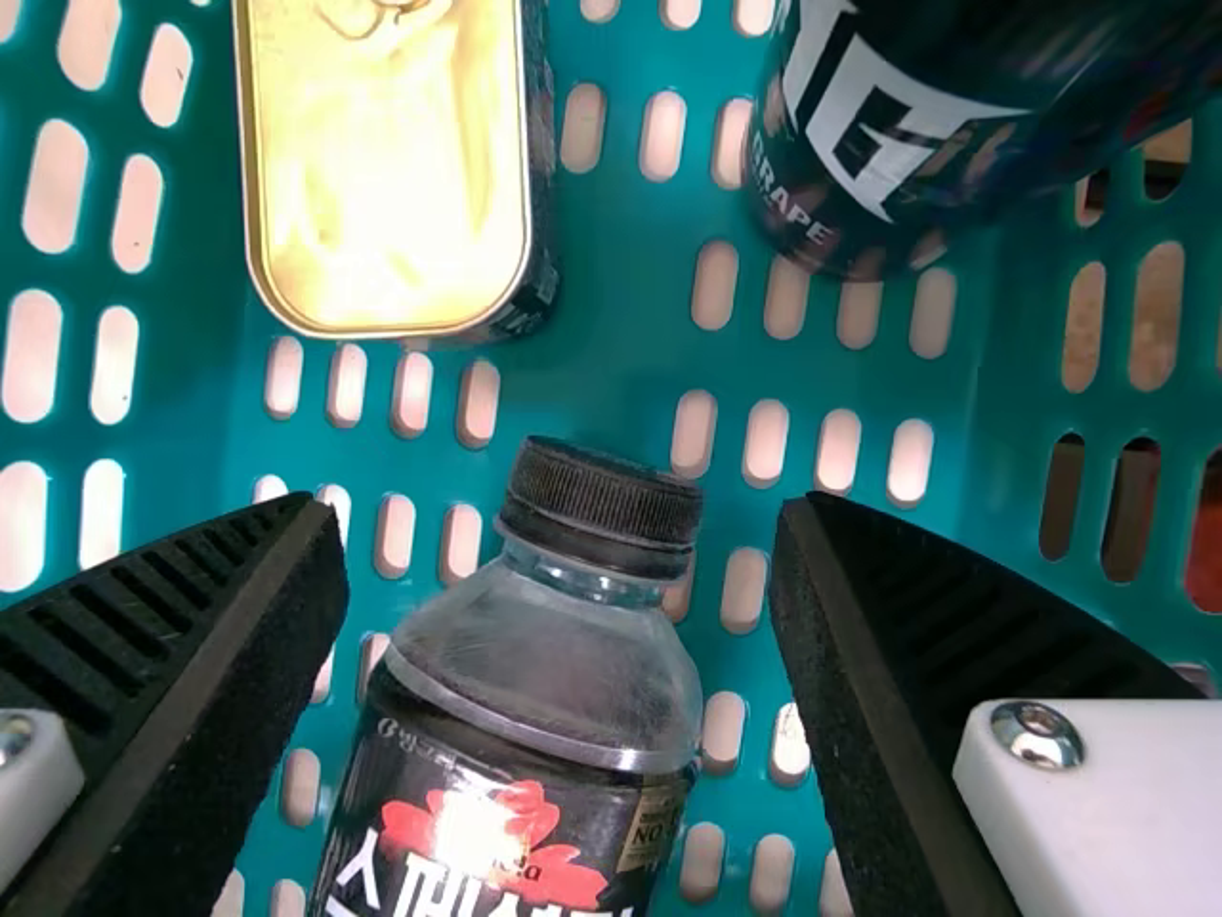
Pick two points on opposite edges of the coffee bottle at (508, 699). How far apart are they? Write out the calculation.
Real span ≈ 6.0 cm
Endpoints: (378, 664), (697, 751)
Span in the image = sqrt((697 - 378)^2 + (751 - 664)^2) = 331 px
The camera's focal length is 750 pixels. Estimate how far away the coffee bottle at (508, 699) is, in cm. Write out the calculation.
Distance = focal length * real span / span in the image = 750 * 6.0 / 331 = 13.6 cm
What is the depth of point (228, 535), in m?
0.11
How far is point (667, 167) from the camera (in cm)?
18.6
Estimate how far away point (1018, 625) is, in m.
0.09
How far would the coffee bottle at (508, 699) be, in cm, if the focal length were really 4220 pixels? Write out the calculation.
Distance = focal length * real span / span in the image = 4220 * 6.0 / 331 = 76.5 cm
